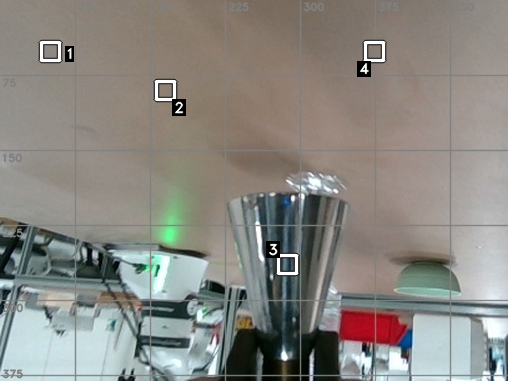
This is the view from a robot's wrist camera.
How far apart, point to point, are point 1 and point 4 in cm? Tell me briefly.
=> Looks like 21.5 centimeters.
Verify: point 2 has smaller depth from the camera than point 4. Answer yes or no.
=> no
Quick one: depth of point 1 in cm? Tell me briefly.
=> I'd estimate 34.1 centimeters.
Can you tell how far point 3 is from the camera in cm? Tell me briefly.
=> I'd say 14.1 centimeters.
